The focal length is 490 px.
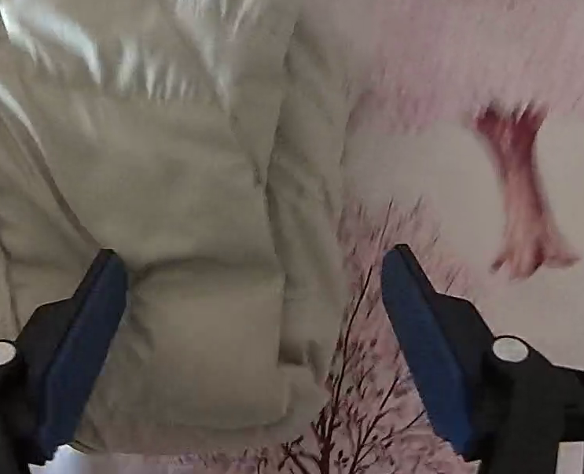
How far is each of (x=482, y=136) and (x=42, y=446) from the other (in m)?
0.241

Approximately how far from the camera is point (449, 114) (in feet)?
0.828

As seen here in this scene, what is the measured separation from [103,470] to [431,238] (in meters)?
0.163

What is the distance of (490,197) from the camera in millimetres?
222

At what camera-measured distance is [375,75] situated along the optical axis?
0.269 metres

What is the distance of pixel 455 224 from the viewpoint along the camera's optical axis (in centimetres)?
21.7

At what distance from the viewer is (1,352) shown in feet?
0.240

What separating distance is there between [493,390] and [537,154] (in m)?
0.192

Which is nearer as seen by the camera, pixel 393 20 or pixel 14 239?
pixel 14 239

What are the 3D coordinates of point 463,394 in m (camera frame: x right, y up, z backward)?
(0.029, -0.028, -0.076)

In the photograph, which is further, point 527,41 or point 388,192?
point 527,41

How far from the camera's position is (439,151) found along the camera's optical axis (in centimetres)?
24.0

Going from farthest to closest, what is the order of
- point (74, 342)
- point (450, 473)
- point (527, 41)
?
point (527, 41), point (450, 473), point (74, 342)

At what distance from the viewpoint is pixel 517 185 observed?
22.2cm

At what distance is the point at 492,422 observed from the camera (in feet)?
0.231

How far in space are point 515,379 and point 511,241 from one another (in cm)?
14.9

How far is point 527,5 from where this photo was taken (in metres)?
0.298

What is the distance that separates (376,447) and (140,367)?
9.5 centimetres

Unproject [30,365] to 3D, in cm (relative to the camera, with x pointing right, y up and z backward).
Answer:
(-4.4, -2.5, -7.4)

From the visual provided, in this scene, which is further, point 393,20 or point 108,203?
point 393,20

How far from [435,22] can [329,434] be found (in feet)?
0.849

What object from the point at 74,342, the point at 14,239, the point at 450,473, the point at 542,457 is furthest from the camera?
the point at 450,473

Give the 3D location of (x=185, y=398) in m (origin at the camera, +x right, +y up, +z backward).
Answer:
(-0.025, -0.041, -0.114)
